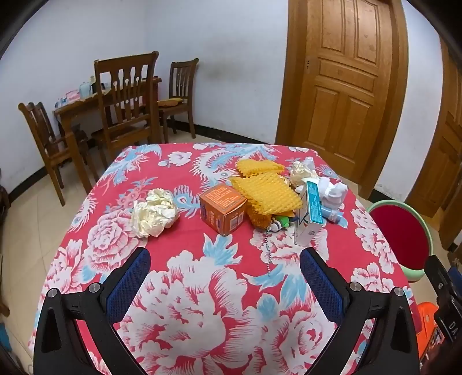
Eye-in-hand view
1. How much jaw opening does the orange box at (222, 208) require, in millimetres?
66 mm, roughly.
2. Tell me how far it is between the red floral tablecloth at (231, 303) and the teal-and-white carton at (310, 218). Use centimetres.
roughly 13.5 cm
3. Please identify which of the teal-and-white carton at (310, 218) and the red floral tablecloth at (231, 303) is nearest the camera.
The red floral tablecloth is nearer.
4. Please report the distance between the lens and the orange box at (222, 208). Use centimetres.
Roughly 21.5 cm from the viewpoint.
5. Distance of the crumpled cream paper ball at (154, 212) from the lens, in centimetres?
Estimated at 21.5 cm.
